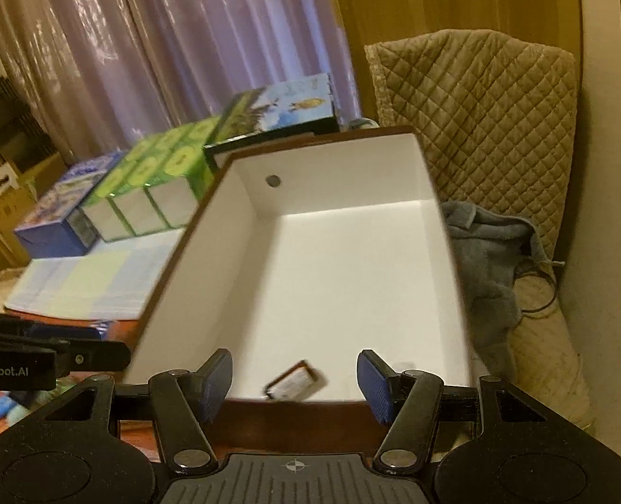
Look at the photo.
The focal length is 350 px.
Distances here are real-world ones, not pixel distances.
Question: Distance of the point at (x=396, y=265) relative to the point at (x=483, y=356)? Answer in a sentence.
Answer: They're about 31.1 centimetres apart.

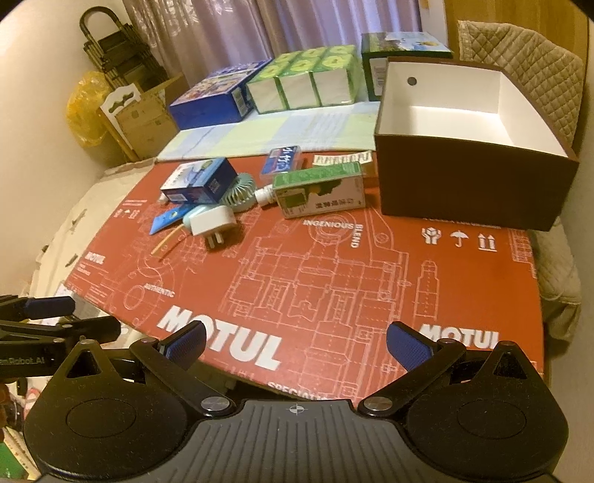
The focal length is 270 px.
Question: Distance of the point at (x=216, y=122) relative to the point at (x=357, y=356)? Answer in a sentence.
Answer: They're about 67.1 centimetres apart.

